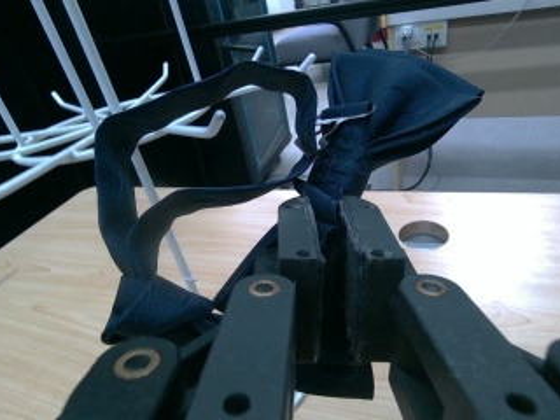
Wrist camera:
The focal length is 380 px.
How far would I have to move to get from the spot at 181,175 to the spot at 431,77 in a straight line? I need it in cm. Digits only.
144.1
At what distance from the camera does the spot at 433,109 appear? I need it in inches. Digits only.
5.2
